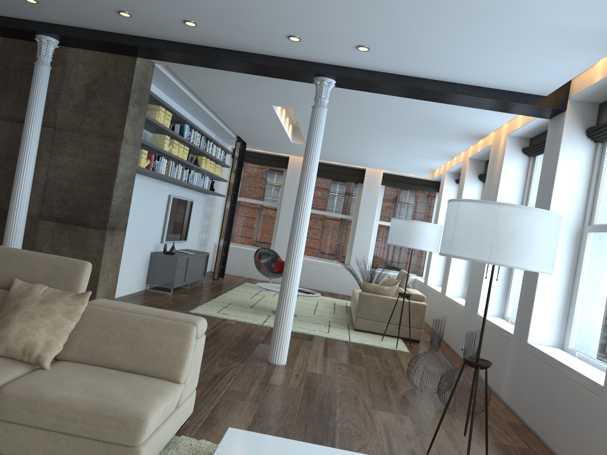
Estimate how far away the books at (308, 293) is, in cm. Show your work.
Endpoints: (297, 293), (319, 294)
True size ~ 34.7 cm
Apparent size = sqrt((319 - 297)**2 + (294 - 293)**2) = 22 px
Focal length ~ 530 px
Depth = focal length * true size / apparent size = 530 * 34.7 / 22 = 836.0 cm
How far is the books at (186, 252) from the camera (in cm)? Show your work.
Endpoints: (176, 250), (194, 254)
True size ~ 33.6 cm
Apparent size = sqrt((194 - 176)**2 + (254 - 250)**2) = 18 px
Depth = focal length * true size / apparent size = 530 * 33.6 / 18 = 989.3 cm
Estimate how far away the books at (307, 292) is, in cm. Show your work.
Endpoints: (298, 289), (319, 294)
True size ~ 34.5 cm
Apparent size = sqrt((319 - 298)**2 + (294 - 289)**2) = 22 px
Depth = focal length * true size / apparent size = 530 * 34.5 / 22 = 831.1 cm
